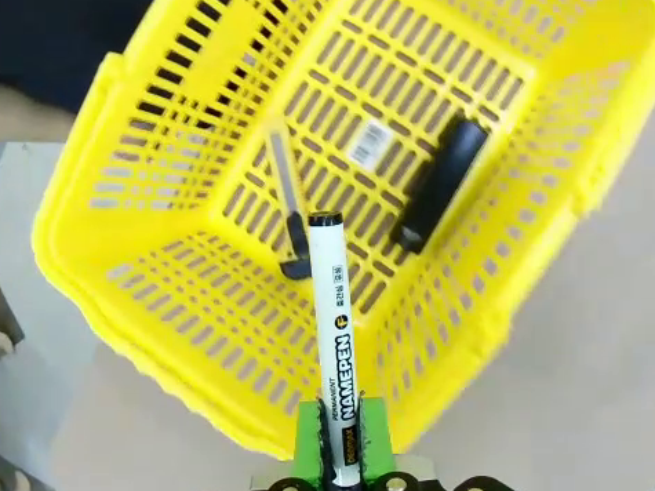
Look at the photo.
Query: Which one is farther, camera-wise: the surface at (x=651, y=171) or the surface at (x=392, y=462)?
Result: the surface at (x=651, y=171)
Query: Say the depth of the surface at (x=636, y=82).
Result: 8.4 inches
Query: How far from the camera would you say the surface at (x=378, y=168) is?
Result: 16.5 inches
